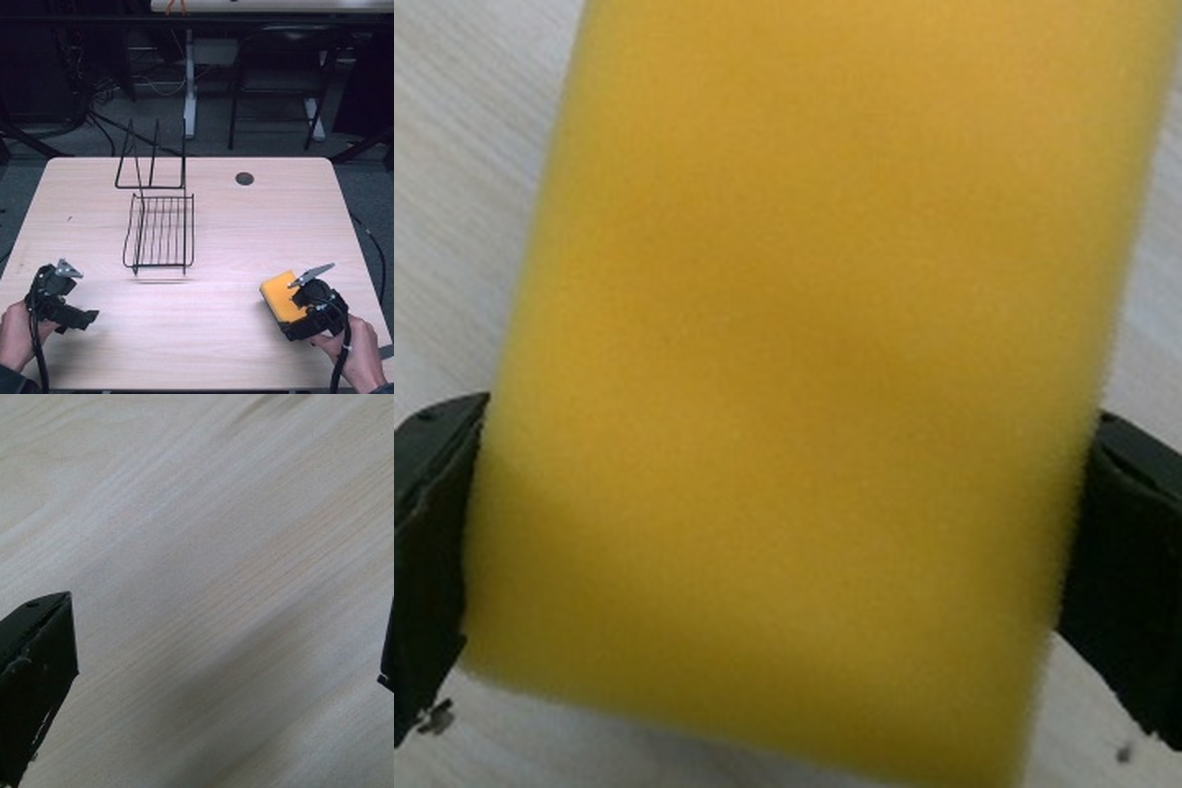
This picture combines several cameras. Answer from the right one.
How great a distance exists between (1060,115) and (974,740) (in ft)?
0.226

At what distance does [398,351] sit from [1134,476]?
0.128 meters

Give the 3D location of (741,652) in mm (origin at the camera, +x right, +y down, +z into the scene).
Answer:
(-5, 29, 80)

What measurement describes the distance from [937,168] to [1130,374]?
0.313ft

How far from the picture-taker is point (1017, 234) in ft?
0.269

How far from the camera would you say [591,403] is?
0.079m

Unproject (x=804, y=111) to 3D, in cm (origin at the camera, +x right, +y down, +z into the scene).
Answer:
(0.2, -3.1, 8.0)

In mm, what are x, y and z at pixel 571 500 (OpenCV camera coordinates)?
(-24, 12, 79)

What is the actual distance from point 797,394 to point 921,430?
0.014 meters

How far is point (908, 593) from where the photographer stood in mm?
81

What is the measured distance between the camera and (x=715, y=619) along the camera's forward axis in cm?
8.0

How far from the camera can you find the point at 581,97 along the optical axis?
0.081 meters

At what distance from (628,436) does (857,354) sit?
0.027 m

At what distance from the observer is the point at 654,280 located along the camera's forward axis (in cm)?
7.9

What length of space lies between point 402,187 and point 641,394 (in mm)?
98

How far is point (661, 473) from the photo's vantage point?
0.079 m

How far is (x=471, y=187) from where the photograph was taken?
0.142 metres

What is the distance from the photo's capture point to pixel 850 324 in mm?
81
